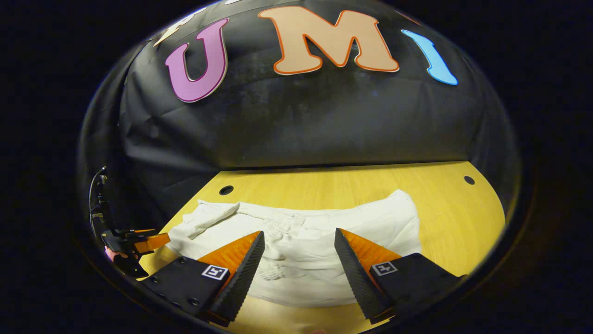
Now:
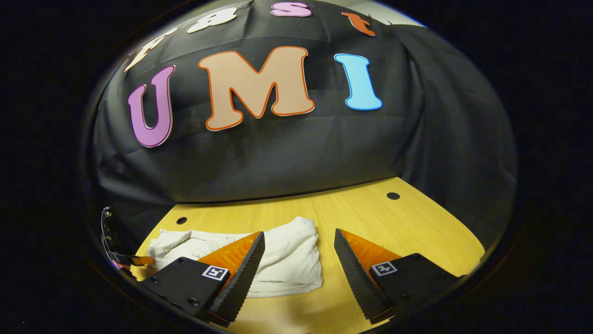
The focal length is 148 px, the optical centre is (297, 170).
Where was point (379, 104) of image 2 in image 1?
[455, 81]
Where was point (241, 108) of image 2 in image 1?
[319, 54]
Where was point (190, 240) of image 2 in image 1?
[235, 217]
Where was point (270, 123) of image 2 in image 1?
[352, 75]
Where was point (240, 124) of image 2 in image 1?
[318, 71]
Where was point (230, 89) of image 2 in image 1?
[304, 35]
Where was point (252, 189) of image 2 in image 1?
[325, 153]
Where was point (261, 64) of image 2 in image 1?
[335, 20]
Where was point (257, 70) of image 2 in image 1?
[332, 23]
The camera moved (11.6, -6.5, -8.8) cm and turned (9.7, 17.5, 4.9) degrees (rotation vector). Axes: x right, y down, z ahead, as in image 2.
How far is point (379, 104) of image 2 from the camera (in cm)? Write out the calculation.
Same point in image 1: (455, 81)
Lens distortion: too large to triangulate
Depth ≈ 47.1 cm
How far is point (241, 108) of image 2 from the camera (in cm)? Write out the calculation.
Same point in image 1: (319, 54)
Lens distortion: too large to triangulate
Depth ≈ 40.7 cm
